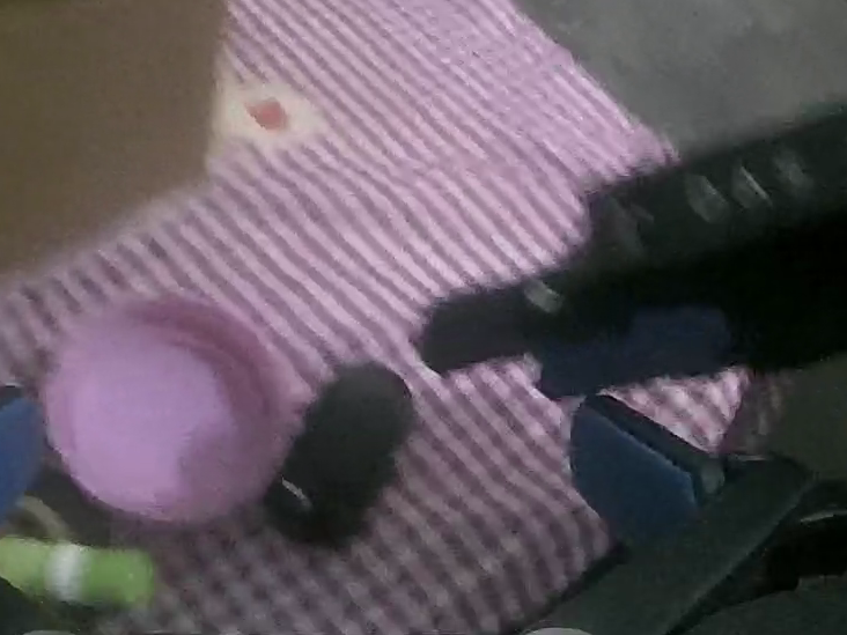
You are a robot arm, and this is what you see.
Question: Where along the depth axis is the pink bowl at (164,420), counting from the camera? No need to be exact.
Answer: 253 millimetres

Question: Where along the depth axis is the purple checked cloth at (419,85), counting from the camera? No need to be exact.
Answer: 364 millimetres

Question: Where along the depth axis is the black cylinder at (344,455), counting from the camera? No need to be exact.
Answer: 240 millimetres

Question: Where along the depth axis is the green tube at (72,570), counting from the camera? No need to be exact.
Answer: 207 millimetres

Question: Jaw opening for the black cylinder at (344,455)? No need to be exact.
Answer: 30 millimetres

